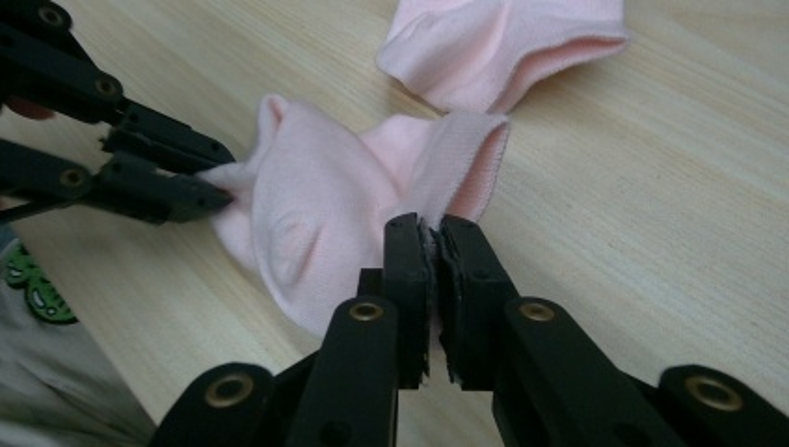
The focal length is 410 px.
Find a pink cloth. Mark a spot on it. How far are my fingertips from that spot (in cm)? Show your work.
Where the fingertips would meet: at (425, 246), depth ≈ 11.2 cm
Pink cloth: at (469, 51), depth ≈ 15.2 cm
Ahead = object depth - fingertip depth = 15.2 - 11.2 = 4.0 cm
Right of the fingertips ≈ 2.0 cm
Down from the fingertips ≈ -7.1 cm
Straight-line distance = √(ahead² + right² + down²) = √(4.0² + 2.0² + (-7.1)²) = 8.4 cm
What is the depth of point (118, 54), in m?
0.202
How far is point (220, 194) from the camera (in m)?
0.140
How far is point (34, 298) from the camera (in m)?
0.225
